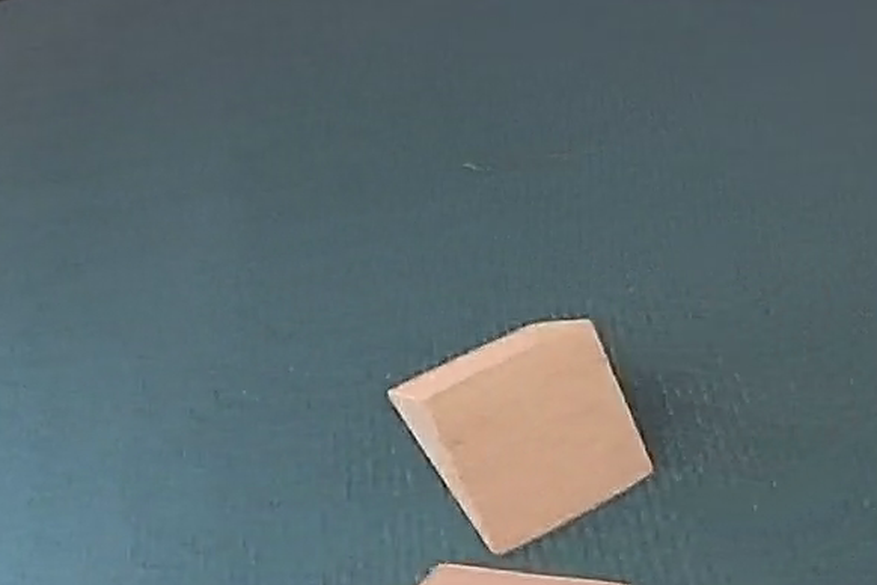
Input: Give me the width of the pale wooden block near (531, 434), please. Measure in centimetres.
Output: The pale wooden block near (531, 434): about 3.2 centimetres.
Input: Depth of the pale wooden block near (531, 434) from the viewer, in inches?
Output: Estimated at 5.7 inches.
